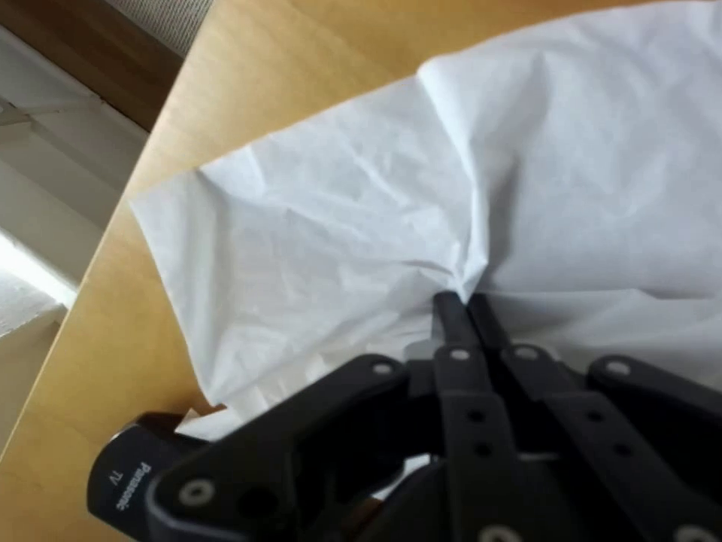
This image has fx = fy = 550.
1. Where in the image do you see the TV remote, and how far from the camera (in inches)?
column 131, row 470, 7.3 inches
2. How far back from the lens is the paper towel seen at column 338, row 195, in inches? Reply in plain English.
The paper towel seen at column 338, row 195 appears at a camera distance of 6.2 inches.
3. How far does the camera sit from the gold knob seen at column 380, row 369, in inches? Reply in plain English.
I don't see a gold knob.
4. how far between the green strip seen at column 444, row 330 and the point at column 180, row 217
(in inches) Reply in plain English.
I can't see the green strip here.
